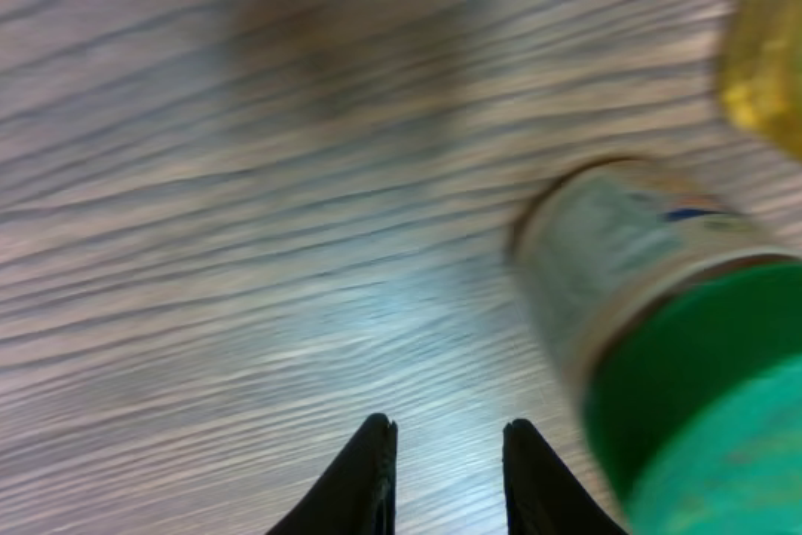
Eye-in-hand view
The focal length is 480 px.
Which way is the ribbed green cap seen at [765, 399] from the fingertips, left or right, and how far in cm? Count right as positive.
5.6

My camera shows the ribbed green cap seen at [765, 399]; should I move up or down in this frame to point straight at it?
up

